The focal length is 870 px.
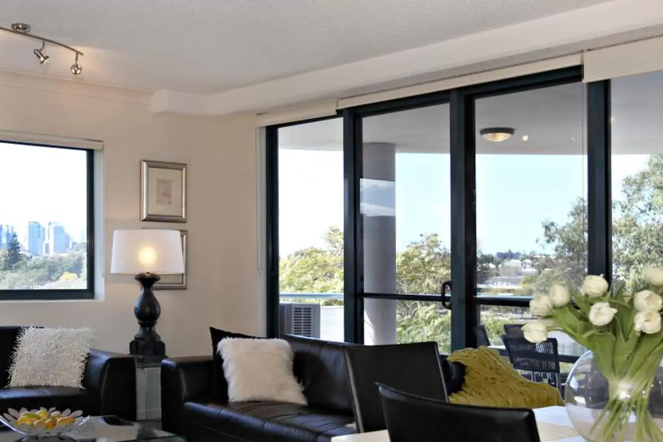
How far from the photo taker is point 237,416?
4.57 metres

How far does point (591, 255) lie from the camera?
511 centimetres

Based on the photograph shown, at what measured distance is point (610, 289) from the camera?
2379 millimetres

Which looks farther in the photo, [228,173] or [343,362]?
[228,173]

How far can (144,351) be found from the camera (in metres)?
6.12

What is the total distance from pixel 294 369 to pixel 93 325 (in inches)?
78.7

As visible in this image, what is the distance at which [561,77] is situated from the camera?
5.31 meters

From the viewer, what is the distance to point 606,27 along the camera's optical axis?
4679 mm

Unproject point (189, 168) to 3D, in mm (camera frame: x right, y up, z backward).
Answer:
(-1155, 429, -7024)

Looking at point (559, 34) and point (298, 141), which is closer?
point (559, 34)

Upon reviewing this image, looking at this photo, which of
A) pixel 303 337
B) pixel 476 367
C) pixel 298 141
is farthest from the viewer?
pixel 298 141

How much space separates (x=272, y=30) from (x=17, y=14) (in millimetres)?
1415

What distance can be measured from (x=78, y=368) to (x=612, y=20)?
3677 millimetres

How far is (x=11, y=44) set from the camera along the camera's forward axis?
17.1 feet

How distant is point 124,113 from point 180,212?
2.95 feet

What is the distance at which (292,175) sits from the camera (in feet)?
23.0

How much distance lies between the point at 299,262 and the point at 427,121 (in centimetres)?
157

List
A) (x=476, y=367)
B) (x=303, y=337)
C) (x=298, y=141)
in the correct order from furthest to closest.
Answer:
1. (x=298, y=141)
2. (x=303, y=337)
3. (x=476, y=367)

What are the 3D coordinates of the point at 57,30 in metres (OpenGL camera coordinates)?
(-1.58, 1.10, -4.94)

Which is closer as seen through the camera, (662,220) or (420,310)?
(662,220)

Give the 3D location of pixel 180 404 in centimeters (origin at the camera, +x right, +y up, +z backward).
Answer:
(-90, -109, -504)

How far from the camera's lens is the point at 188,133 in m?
7.05

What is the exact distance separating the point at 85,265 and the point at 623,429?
16.4 ft
